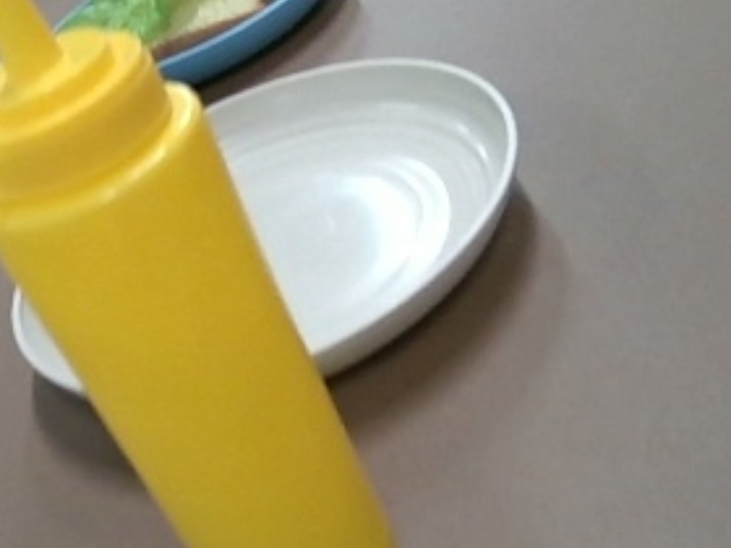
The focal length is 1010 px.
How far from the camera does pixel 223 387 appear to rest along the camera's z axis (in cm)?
19.4

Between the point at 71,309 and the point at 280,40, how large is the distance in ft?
1.318

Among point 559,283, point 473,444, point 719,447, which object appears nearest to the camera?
point 719,447

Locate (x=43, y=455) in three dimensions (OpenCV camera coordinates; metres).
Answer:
(-0.112, 0.063, 0.338)

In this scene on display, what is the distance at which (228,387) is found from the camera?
195 millimetres

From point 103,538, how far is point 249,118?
0.212m

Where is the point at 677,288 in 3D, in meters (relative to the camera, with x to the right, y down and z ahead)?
(0.089, 0.004, 0.307)

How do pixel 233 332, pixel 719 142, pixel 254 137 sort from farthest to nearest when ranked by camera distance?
pixel 254 137, pixel 719 142, pixel 233 332

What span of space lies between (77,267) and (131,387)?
30 mm

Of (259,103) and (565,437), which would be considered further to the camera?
(259,103)

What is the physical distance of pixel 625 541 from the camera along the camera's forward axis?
24.3cm

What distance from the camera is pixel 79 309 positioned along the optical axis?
0.179 metres

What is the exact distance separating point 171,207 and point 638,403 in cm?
15.3

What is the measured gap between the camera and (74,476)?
0.324 m

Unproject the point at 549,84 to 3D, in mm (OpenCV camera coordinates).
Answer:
(73, -76, 425)

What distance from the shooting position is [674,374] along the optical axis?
0.280 m

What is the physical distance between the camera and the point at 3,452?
0.346m

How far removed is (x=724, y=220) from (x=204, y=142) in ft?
0.648

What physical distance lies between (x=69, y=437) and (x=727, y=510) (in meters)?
0.210

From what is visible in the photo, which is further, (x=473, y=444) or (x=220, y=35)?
(x=220, y=35)

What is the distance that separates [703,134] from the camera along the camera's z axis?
364 millimetres

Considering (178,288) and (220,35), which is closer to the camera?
(178,288)

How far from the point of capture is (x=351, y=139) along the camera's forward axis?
0.418 meters
